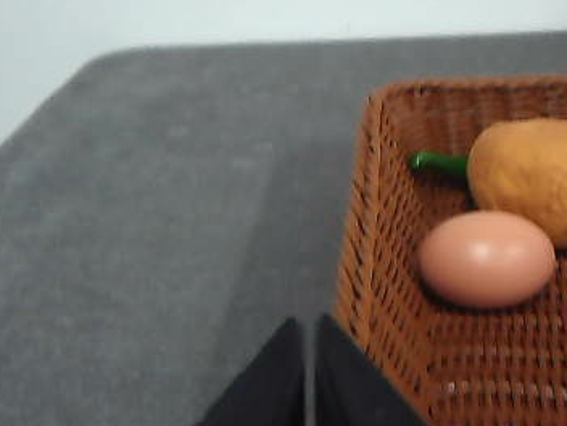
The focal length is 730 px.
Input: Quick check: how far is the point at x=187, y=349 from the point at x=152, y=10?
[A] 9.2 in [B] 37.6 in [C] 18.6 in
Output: [C]
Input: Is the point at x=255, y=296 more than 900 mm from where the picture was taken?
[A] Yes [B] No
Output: [B]
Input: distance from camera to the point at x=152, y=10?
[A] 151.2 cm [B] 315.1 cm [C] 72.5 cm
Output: [C]
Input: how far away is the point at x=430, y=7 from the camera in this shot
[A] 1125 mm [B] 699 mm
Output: [B]
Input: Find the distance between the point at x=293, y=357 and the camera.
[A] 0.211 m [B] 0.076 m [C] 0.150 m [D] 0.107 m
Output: [D]
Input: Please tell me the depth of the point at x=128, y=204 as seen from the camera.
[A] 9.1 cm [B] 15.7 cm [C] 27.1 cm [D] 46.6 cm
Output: [D]
